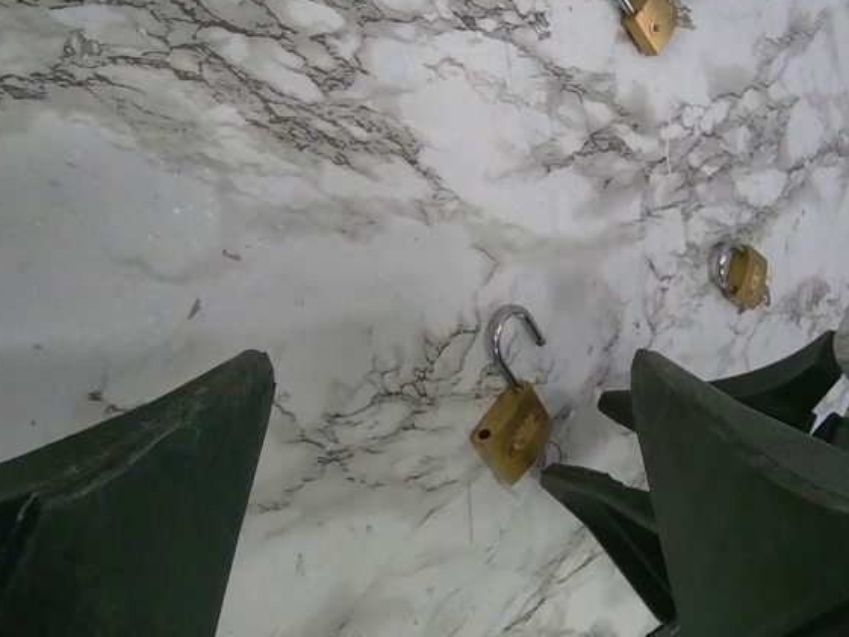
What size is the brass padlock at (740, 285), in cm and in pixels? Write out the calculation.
Actual size ≈ 4.4 cm
Edge pixels: (740, 244), (740, 310)
Size in pixels = 310 - 244 = 66 px
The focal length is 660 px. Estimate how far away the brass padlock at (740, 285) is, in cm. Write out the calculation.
Distance = focal length · actual size / size in pixels = 660 · 4.4 / 66 = 44.0 cm
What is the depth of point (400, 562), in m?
0.27
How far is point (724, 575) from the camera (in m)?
0.10
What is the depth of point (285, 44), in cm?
20.8
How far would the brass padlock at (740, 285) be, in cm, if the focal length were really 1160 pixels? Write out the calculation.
Distance = focal length · actual size / size in pixels = 1160 · 4.4 / 66 = 77.3 cm
